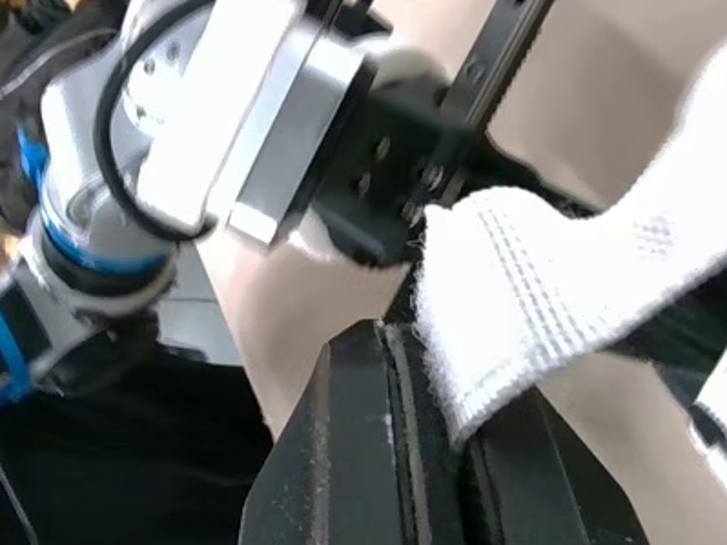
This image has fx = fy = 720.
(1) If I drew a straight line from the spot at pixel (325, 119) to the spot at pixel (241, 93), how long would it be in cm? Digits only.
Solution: 1.6
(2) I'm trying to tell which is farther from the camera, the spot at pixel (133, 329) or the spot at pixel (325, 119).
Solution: spot at pixel (133, 329)
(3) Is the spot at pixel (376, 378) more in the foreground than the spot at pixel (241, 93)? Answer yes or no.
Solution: Yes.
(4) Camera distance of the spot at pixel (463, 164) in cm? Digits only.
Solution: 17.7
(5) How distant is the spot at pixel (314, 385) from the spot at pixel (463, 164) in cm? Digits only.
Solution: 11.8
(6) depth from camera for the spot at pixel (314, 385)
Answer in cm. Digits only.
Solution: 7.0
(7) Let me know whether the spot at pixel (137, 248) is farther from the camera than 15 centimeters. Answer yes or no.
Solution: Yes.
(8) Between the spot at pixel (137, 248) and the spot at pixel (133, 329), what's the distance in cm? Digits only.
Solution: 7.3
